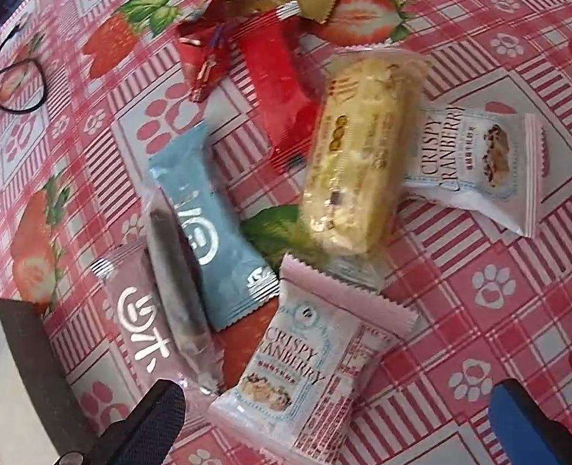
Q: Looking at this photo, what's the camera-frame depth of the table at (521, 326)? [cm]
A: 12.8 centimeters
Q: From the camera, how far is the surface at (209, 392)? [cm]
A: 14.7 centimeters
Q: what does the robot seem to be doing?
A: probably picking up a wrapped snack
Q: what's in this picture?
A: several small wrapped snacks, including two packets labelled crispy cranberry, are scattered on a red and white patterned cloth with paw prints and strawberries, with dark gripper tips at the bottom edge.
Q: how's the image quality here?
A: a bit soft and grainy, but clear enough
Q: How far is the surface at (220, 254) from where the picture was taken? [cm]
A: 15.5 centimeters
